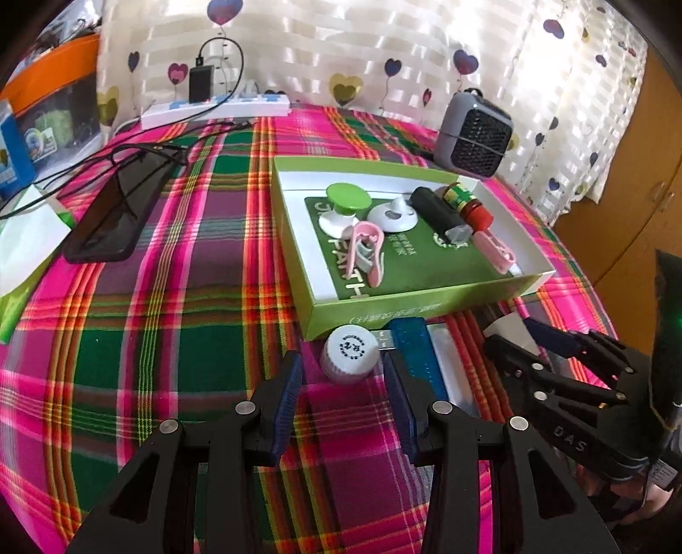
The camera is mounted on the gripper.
<question>Is `depth(the power strip) - depth(the white cap at (349,358))` negative or positive?</question>
<answer>Positive.</answer>
<question>In image coordinates where y increases downward, which object has the bigger y value: the power strip or the white cap at (349,358)?</question>
<answer>The white cap.</answer>
<question>If a level laser beam moves downward across the image from its top, which of the power strip or the white cap at (349,358) does it cross first?</question>
<answer>The power strip.</answer>
